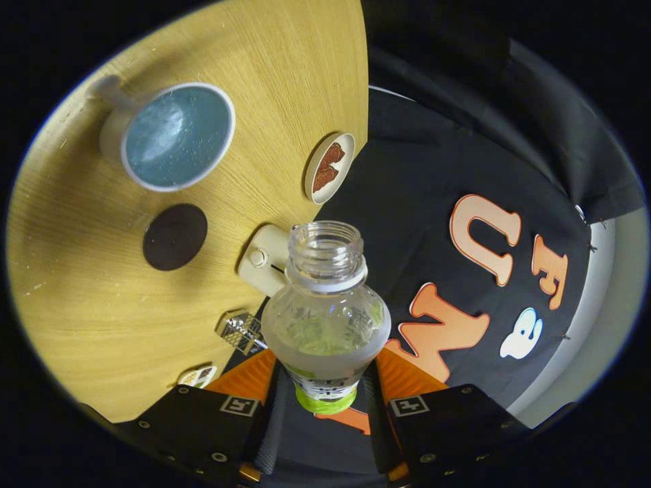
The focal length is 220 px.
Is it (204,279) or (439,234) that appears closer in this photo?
(204,279)

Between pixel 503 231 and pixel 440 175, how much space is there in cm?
33.2

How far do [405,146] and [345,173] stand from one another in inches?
14.24

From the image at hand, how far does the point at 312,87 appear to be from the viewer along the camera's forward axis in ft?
0.875

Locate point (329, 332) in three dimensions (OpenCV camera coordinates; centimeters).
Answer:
(0.2, 4.3, 8.7)

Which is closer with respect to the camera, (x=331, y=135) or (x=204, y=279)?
(x=204, y=279)

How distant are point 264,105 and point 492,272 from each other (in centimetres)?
78.7

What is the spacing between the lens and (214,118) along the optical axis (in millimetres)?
112

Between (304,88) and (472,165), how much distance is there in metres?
0.761

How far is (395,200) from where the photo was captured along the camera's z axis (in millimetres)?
680

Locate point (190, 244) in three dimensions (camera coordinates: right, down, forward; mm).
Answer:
(-178, -1, 256)

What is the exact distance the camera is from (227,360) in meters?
0.586

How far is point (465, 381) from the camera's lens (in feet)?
1.577

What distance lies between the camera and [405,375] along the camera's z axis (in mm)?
92

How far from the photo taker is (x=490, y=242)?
607 millimetres

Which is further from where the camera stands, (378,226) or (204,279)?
(378,226)

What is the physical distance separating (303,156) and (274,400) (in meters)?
0.437

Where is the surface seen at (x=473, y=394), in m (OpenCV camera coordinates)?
(0.064, 0.074, 0.056)

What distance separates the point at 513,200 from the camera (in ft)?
2.087

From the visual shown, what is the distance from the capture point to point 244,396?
73mm

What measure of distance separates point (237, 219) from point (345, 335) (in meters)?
0.313

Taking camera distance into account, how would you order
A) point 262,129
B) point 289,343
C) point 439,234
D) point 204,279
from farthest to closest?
point 439,234 > point 204,279 > point 262,129 > point 289,343

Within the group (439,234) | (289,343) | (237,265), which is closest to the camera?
(289,343)
